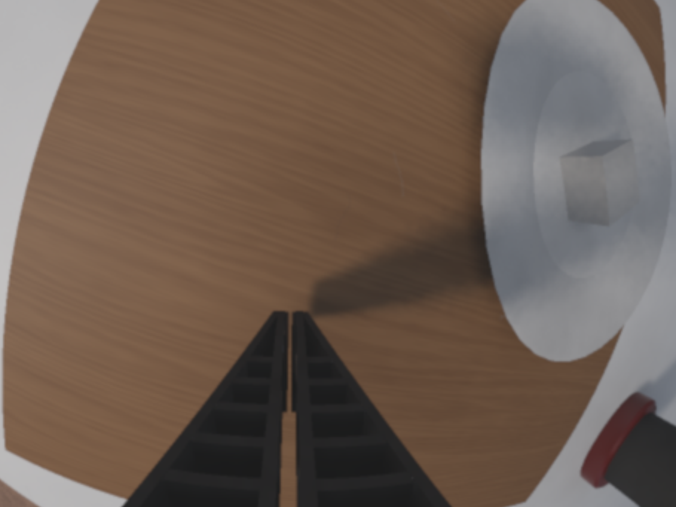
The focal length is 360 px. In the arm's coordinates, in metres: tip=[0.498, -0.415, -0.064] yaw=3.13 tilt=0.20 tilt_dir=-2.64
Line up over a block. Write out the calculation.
Block: at (600, 182)
Going straight down, the gripper lands at: (282, 311)
Offset right in the image ≈ 0.120 m
Offset up in the image ≈ 0.045 m
Image right, in the arm's axes = (cos(yaw), sin(yaw)) = (cos(3.13), sin(3.13)) = (-1.000, 0.012)
Image up, in the arm's axes = (-sin(yaw), cos(yaw)) = (-0.012, -1.000)
Move = offset right × image right + offset up × image up = 0.120 × (-1.000, 0.012) + 0.045 × (-0.012, -1.000) = (-0.121, -0.044) m
Target = tip + move = (0.498, -0.415) + (-0.121, -0.044) = (0.377, -0.459) m
Length of the move = √((-0.121)² + (-0.044)²) = 0.129 m
Lined up already (within 0.02 m)? 0.129 ≥ 0.02, so no
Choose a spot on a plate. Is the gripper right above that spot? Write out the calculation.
Plate: at (547, 116)
Going straight down, the gripper lands at: (282, 311)
Offset right in the image ≈ 0.110 m
Offset up in the image ≈ 0.072 m
Image right, in the arm's axes = (cos(yaw), sin(yaw)) = (cos(3.13), sin(3.13)) = (-1.000, 0.012)
Image up, in the arm's axes = (-sin(yaw), cos(yaw)) = (-0.012, -1.000)
Move = offset right × image right + offset up × image up = 0.110 × (-1.000, 0.012) + 0.072 × (-0.012, -1.000) = (-0.111, -0.071) m
Target = tip + move = (0.498, -0.415) + (-0.111, -0.071) = (0.387, -0.486) m
Length of the move = √((-0.111)² + (-0.071)²) = 0.132 m
Lined up (within 0.02 m)? 0.132 ≥ 0.02, so no
